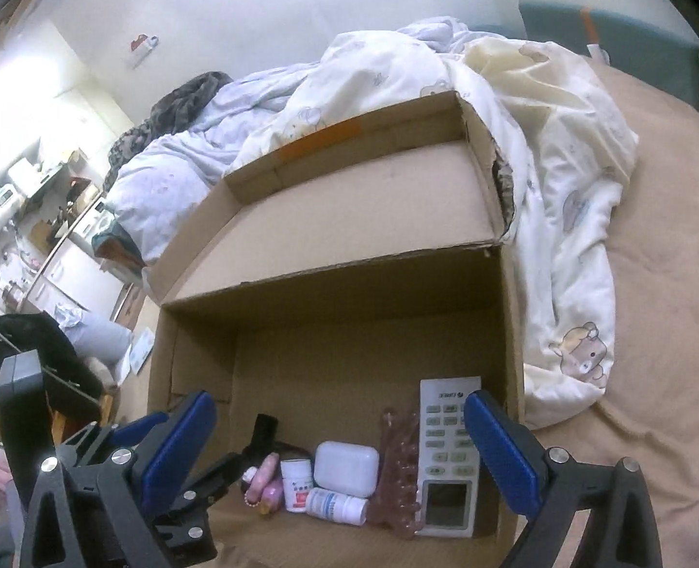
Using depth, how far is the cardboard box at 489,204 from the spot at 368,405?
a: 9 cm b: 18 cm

b: 18 cm

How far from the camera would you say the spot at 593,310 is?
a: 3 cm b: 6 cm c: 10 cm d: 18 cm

d: 18 cm

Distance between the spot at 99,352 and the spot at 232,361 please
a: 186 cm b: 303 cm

a: 186 cm

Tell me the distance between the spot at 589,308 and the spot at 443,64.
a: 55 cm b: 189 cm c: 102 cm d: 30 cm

d: 30 cm

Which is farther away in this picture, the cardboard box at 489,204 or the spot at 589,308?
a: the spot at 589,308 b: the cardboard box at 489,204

a: the spot at 589,308

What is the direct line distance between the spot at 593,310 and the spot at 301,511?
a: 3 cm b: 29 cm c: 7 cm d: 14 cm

b: 29 cm

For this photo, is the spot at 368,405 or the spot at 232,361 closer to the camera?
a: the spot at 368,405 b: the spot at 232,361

a: the spot at 368,405

